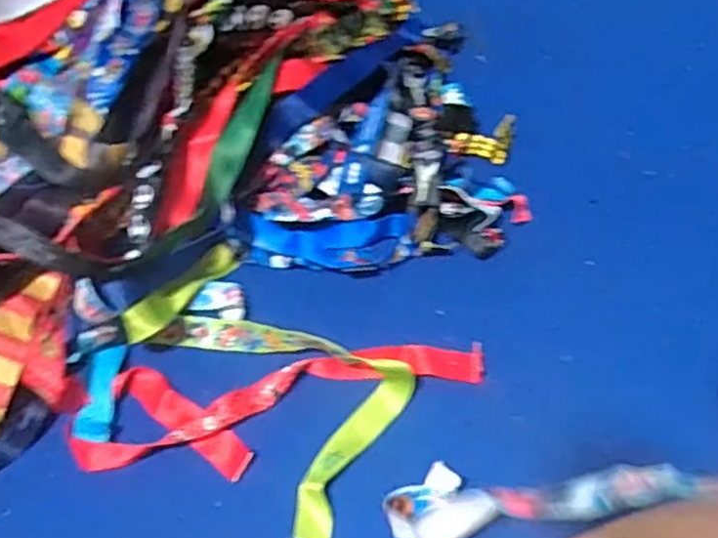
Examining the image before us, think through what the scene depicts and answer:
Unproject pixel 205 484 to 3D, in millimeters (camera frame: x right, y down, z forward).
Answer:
(-88, 125, 396)

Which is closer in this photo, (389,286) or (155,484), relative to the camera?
(155,484)

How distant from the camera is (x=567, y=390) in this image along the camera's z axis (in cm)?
42.4

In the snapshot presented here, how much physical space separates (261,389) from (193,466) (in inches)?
2.34

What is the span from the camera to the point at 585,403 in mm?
418

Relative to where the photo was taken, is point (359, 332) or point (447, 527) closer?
point (447, 527)

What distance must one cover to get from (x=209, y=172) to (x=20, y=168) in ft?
0.338

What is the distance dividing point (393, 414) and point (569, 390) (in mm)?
113

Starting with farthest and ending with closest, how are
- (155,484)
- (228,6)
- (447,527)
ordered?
1. (228,6)
2. (155,484)
3. (447,527)

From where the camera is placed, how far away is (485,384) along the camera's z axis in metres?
0.428

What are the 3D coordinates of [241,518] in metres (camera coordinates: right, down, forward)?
(-0.066, 0.142, 0.386)

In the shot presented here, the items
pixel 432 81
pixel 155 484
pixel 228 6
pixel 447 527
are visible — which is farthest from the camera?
pixel 432 81

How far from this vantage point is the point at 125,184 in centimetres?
41.5

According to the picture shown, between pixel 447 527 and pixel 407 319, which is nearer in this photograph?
pixel 447 527

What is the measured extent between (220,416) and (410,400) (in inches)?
4.53

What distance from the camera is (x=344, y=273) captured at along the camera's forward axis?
1.535 ft

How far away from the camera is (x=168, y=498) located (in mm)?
393

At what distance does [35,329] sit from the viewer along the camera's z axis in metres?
0.399

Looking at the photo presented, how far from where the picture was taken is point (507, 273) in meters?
0.467

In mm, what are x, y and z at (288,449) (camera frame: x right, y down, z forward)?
(-41, 107, 403)

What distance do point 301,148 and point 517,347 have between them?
195mm

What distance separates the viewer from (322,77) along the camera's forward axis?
1.571 ft

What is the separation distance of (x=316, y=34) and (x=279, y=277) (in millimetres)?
162
